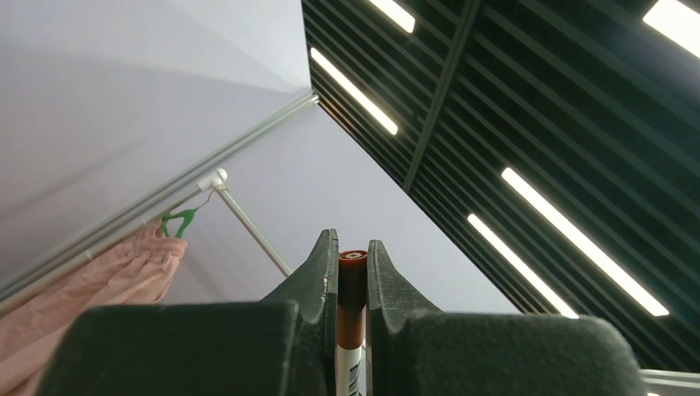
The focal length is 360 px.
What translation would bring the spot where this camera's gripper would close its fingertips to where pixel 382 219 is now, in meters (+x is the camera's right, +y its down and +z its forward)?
(0.070, 0.028, 0.800)

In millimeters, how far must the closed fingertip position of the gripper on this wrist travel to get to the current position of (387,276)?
52

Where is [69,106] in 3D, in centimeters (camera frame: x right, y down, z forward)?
(-51.3, -17.0, 62.9)

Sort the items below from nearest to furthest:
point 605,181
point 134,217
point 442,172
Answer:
point 134,217, point 605,181, point 442,172

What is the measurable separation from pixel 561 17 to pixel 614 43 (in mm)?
231

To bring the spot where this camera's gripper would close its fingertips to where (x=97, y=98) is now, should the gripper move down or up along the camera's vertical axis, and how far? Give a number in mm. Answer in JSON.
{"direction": "up", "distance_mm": 209}

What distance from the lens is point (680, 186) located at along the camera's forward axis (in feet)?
4.985

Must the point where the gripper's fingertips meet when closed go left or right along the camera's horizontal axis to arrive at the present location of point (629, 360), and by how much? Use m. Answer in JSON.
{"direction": "right", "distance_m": 0.025}

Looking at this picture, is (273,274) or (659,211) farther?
(659,211)

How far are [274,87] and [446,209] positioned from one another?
2.410m

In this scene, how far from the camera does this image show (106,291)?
554 mm

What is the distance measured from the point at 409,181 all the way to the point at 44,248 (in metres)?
2.740

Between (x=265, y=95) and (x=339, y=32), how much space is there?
2064mm

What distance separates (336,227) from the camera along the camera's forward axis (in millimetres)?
941

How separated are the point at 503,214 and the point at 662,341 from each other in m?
1.154

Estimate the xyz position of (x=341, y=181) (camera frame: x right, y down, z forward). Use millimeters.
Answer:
(-42, -55, 991)

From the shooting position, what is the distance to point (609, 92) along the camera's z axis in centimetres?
153.1

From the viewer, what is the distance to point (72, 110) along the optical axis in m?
0.636

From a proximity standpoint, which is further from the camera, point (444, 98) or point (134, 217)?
point (444, 98)

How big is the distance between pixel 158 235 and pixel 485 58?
183.4 centimetres

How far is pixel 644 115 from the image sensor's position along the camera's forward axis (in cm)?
148.7

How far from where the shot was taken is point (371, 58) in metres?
2.636

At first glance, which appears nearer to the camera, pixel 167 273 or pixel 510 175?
pixel 167 273

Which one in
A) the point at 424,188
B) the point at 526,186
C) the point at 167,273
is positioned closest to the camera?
the point at 167,273

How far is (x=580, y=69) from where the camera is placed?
5.155 feet

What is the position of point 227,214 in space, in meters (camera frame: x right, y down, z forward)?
(-0.329, 0.034, 0.909)

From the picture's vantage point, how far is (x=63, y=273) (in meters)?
0.656
